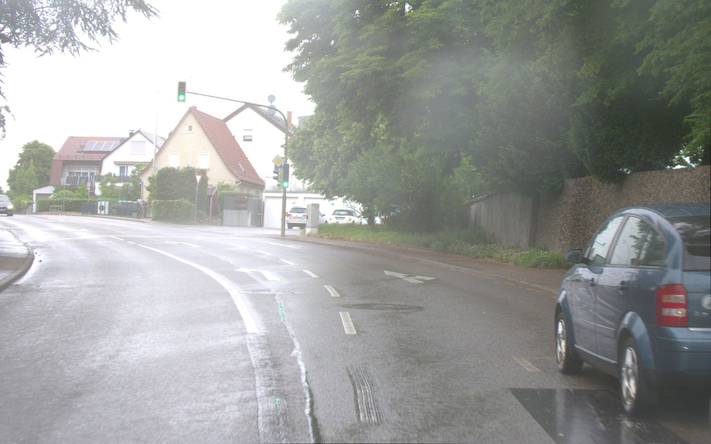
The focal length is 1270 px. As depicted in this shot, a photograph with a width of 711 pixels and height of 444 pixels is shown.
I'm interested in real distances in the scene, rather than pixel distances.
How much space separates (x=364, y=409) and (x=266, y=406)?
2.49ft

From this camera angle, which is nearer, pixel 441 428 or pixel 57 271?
pixel 441 428

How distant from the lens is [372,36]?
36.7m

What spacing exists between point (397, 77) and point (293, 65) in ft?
22.9

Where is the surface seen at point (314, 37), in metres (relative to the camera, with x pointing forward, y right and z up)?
(40.79, -1.23, 5.75)

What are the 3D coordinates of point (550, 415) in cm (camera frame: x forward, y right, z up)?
(909, 142, -141)

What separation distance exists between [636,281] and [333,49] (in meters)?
32.8

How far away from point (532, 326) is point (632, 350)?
6702mm

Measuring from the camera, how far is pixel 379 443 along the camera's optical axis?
8.10 m

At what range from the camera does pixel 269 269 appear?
28.5 m

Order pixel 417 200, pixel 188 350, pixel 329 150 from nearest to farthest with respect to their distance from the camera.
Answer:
pixel 188 350, pixel 417 200, pixel 329 150

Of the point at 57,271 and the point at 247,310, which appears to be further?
the point at 57,271

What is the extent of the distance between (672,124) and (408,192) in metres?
26.1

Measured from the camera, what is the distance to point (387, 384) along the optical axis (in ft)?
35.5

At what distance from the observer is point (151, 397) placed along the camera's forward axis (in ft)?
32.5

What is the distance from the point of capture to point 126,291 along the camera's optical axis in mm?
21043

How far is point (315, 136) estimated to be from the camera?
206 ft

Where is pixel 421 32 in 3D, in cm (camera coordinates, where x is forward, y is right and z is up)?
(3699, 198, 538)

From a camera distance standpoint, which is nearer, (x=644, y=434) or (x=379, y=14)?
(x=644, y=434)

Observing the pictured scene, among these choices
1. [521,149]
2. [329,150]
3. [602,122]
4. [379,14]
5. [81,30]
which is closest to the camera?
[602,122]

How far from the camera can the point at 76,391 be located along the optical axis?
33.4ft

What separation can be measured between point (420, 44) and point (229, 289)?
1668 centimetres

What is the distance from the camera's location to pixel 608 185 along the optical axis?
2955cm
